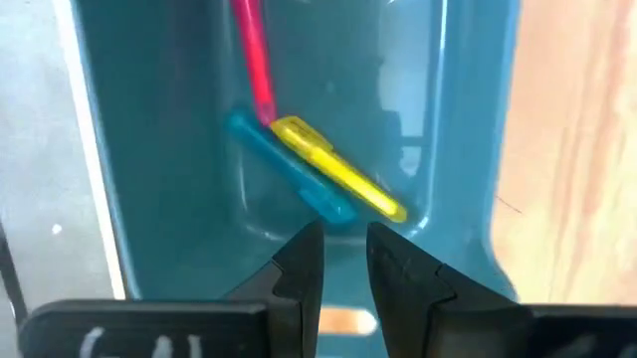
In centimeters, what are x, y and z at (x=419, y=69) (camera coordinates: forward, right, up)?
(16.2, 5.0, 5.7)

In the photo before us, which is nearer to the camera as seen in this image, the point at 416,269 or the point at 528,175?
the point at 416,269

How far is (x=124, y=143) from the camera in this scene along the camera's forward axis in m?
0.12

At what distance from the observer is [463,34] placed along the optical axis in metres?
0.15

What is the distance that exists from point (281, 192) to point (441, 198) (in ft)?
0.29

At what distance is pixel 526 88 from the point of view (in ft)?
0.52

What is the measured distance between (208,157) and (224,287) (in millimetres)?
66

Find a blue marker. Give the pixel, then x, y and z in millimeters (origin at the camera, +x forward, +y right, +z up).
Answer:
[301,177], at (175, -11, 2)

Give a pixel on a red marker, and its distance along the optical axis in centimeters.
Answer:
(256, 60), 16.1 centimeters

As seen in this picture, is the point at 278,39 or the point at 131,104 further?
the point at 278,39

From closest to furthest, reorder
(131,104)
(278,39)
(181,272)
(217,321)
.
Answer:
(217,321) → (131,104) → (181,272) → (278,39)

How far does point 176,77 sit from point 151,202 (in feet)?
0.19

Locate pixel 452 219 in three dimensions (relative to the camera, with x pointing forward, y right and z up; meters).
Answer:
(0.162, 0.066, -0.019)

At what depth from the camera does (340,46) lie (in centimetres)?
16.4

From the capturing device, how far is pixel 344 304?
0.464 feet

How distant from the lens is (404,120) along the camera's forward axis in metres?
0.17

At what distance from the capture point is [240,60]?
0.17 m

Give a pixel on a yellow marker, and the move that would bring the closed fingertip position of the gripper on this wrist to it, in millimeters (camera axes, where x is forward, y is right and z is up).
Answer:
[338,181], offset (64, 0, 19)

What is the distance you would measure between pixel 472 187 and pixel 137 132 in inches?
5.56

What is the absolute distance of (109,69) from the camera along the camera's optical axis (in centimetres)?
11.2
